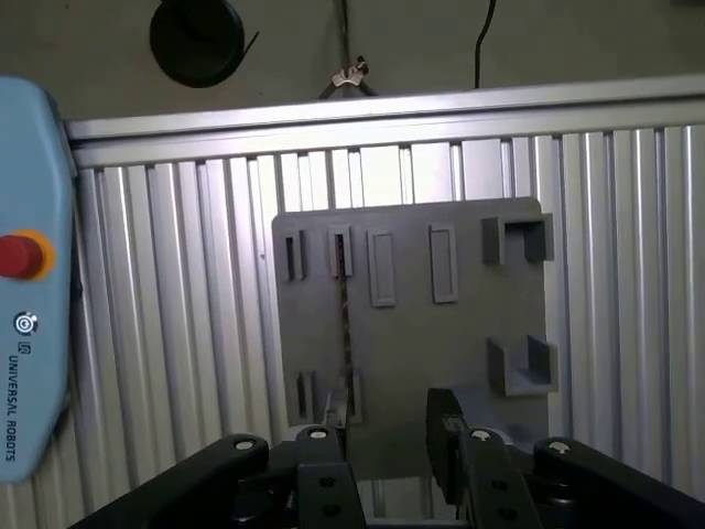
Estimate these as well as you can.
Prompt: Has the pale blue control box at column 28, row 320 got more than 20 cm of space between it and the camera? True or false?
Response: True.

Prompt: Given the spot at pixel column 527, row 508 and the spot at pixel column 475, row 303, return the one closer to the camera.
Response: The spot at pixel column 527, row 508.

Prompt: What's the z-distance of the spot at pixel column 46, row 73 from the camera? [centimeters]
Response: 111.3 cm.

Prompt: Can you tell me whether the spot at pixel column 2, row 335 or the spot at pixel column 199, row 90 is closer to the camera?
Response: The spot at pixel column 2, row 335.

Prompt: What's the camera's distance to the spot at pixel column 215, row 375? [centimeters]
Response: 34.6 cm.

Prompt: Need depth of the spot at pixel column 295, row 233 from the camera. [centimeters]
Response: 31.4 cm.

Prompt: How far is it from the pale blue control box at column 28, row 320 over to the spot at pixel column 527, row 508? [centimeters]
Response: 35.1 cm.

